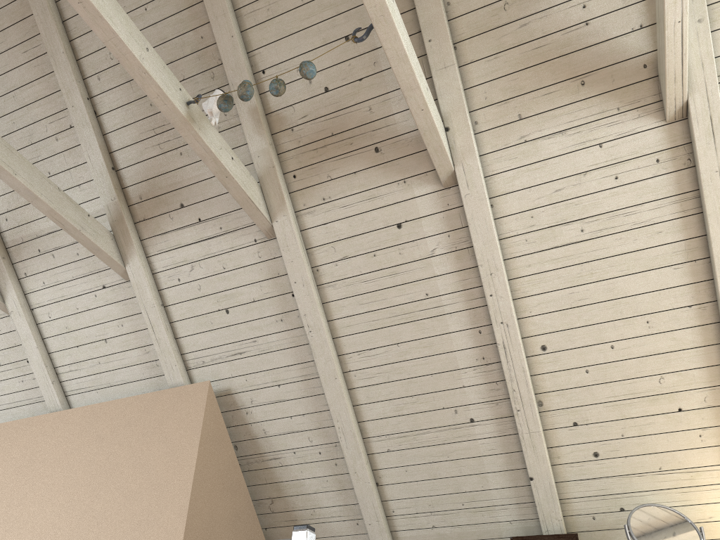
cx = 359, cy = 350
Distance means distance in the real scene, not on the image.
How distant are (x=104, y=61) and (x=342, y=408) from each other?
1387 mm

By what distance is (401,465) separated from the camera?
2134mm

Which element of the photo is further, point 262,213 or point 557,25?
point 262,213

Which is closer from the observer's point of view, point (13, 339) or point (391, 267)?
point (391, 267)

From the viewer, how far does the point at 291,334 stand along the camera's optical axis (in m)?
2.11

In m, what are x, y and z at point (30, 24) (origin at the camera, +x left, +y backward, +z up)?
(1.10, -2.07, 1.09)

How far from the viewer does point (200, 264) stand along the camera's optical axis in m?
2.14

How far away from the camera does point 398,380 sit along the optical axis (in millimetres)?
2045

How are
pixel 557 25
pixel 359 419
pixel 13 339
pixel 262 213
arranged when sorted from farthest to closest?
1. pixel 13 339
2. pixel 359 419
3. pixel 262 213
4. pixel 557 25

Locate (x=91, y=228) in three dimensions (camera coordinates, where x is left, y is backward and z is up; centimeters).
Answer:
(90, -207, 41)

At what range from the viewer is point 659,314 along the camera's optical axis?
5.73 feet

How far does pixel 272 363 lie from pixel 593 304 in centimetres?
107

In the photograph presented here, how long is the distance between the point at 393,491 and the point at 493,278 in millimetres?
841

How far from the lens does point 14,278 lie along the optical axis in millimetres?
2383

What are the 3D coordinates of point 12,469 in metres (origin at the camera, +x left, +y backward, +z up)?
(1.35, -2.40, -0.46)

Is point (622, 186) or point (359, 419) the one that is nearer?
point (622, 186)

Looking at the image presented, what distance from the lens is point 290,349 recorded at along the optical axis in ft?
7.00

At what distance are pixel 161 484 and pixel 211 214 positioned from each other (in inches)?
36.0

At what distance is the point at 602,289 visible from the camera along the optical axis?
177cm

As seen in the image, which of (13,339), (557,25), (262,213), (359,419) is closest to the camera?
(557,25)

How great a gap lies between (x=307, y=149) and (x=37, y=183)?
835 mm

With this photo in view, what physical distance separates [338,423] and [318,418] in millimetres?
96

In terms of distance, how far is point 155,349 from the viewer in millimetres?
2251
